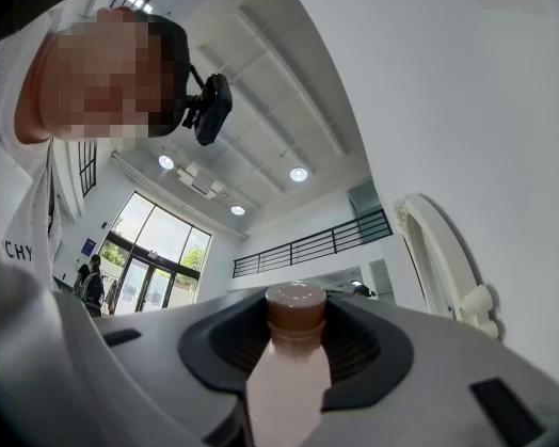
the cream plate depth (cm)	can't see any cream plate
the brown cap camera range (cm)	9
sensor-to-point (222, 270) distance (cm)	643
